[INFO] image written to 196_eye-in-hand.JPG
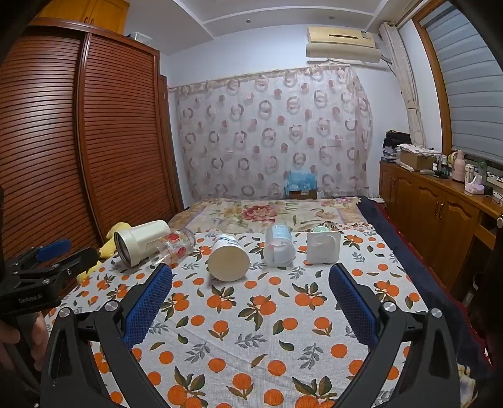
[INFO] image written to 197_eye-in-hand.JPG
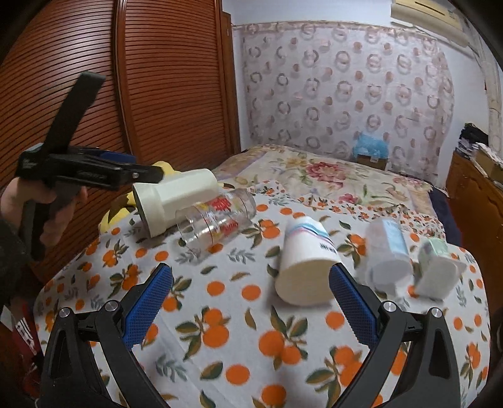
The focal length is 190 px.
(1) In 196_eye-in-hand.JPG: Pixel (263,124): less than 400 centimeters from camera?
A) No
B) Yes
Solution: B
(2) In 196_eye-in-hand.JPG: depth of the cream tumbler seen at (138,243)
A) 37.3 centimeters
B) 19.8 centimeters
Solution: A
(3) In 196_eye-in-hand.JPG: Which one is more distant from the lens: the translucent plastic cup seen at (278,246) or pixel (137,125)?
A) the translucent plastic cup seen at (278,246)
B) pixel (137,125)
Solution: B
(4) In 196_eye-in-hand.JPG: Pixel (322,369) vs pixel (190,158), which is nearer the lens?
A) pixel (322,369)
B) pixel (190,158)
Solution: A
